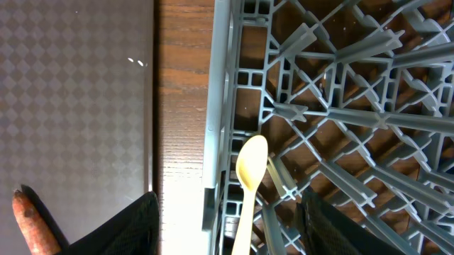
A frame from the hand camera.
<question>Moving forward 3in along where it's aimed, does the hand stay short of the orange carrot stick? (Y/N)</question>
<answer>Y</answer>
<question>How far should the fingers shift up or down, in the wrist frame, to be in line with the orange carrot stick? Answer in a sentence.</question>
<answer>Seen from the wrist camera, the orange carrot stick sits off the gripper axis vertically, at 5.8in down.</answer>
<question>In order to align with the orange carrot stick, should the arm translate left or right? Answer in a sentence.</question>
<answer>Relative to the end effector, the orange carrot stick falls on the left.</answer>
